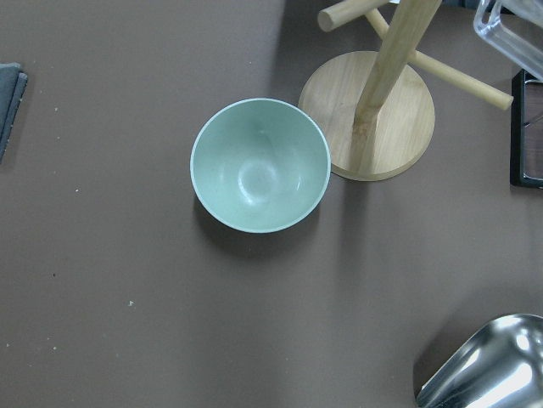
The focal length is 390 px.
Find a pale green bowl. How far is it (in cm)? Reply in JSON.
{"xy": [260, 156], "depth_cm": 42.7}
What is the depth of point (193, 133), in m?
0.445
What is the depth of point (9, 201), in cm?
43.4
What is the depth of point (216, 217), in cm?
36.5
